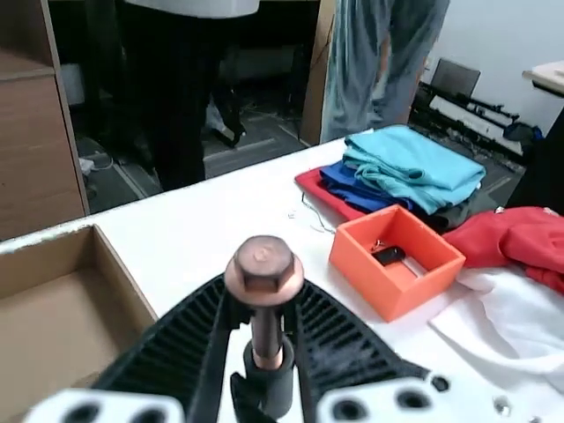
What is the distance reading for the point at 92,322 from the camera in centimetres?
36.3

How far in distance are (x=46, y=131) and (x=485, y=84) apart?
202.1 cm

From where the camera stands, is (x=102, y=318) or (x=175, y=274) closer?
(x=102, y=318)

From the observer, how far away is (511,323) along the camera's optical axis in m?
0.39

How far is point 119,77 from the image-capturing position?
162.1 cm

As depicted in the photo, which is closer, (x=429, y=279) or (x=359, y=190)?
(x=429, y=279)

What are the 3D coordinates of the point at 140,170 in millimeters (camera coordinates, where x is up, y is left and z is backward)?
(163, 579, -1626)

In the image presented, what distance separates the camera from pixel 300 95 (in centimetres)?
214.6

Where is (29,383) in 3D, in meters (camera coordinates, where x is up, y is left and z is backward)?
(-0.137, 0.200, -0.314)

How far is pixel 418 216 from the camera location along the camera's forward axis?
0.49m

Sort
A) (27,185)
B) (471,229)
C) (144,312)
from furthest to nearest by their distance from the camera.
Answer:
1. (27,185)
2. (471,229)
3. (144,312)

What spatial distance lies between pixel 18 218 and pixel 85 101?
77.2 cm

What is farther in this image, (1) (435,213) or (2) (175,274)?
(1) (435,213)

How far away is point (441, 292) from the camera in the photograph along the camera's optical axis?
0.45 metres

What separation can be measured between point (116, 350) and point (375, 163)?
368 millimetres

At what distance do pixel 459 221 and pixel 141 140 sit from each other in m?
1.55

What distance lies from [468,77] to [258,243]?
2.32 m

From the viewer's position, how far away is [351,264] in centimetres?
43.1

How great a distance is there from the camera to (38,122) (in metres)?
1.01

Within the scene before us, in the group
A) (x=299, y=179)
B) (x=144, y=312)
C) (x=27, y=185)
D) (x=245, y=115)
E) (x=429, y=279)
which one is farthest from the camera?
(x=245, y=115)

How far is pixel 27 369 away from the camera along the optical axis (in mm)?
322

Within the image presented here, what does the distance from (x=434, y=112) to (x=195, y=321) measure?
2.30m

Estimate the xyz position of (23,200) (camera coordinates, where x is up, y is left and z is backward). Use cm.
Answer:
(2.7, 71.4, -110.1)
